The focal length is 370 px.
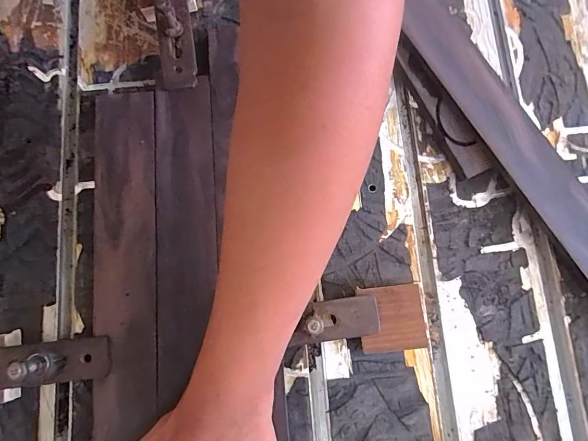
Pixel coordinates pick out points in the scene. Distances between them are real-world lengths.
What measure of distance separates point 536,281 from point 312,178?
0.248 meters

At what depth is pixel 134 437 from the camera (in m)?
0.277

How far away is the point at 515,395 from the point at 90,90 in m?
0.443

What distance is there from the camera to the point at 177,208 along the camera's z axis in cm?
30.9

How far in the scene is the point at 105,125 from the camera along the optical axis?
0.323 m

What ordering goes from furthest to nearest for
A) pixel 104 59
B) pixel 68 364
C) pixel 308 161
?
pixel 104 59, pixel 68 364, pixel 308 161

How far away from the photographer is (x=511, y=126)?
0.315 meters

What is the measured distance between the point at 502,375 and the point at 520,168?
0.168 m

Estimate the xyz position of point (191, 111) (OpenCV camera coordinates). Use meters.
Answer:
(-0.089, -0.095, 0.325)

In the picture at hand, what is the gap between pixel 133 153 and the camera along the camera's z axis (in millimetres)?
316

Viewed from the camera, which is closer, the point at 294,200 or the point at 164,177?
the point at 294,200

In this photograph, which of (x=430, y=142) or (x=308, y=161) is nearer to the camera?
(x=308, y=161)

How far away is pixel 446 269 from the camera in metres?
0.312

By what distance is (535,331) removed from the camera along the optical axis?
302 mm

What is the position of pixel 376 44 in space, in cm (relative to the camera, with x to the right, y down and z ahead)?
(3.4, -7.3, 15.6)

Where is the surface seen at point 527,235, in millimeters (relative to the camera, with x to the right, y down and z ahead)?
(199, 13, 318)

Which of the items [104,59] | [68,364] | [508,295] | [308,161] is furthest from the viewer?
[104,59]

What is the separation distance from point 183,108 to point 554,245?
1.096 ft

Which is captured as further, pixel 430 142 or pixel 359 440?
pixel 430 142

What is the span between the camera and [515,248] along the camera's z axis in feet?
1.036

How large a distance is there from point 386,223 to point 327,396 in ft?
0.485

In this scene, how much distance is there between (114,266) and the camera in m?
0.298

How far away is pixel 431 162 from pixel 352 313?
5.94 inches
